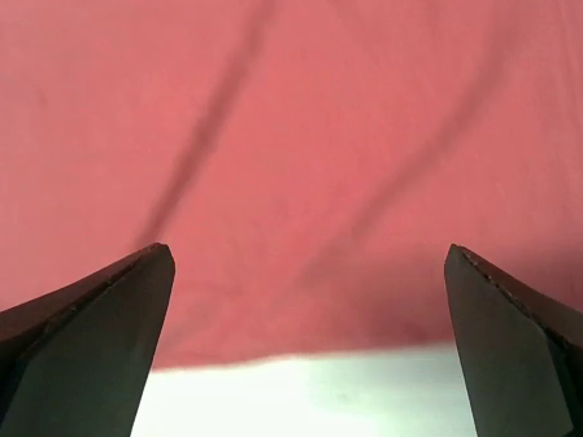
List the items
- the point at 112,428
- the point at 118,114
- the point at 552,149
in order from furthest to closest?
the point at 118,114
the point at 552,149
the point at 112,428

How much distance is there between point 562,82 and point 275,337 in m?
0.188

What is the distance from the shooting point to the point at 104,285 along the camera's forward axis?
111 millimetres

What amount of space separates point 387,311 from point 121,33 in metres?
0.224

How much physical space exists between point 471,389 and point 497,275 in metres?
0.031

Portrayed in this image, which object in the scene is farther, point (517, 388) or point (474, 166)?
point (474, 166)

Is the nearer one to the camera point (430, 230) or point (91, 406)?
point (91, 406)

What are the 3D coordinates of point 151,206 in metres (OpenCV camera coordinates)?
(-0.083, -0.007, 0.310)

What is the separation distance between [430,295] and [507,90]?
3.87 inches

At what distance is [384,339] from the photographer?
0.248 meters

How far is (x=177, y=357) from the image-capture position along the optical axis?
31.4 centimetres

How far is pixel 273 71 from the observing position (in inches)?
10.29

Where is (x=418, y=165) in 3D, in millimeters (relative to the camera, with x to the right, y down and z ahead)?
(59, -25, 231)

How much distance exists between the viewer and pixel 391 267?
0.243 meters

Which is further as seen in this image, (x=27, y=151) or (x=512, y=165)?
(x=27, y=151)

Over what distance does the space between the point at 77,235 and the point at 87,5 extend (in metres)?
0.145

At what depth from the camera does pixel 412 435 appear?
0.812 feet

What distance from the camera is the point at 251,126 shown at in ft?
0.889

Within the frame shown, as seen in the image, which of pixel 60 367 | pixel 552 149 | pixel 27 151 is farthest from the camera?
pixel 27 151

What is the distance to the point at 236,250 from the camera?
0.285 m

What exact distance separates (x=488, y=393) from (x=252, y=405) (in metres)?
0.203

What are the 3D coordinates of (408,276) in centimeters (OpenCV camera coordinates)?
(5.6, 2.8, 23.9)

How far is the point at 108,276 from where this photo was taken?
117 millimetres
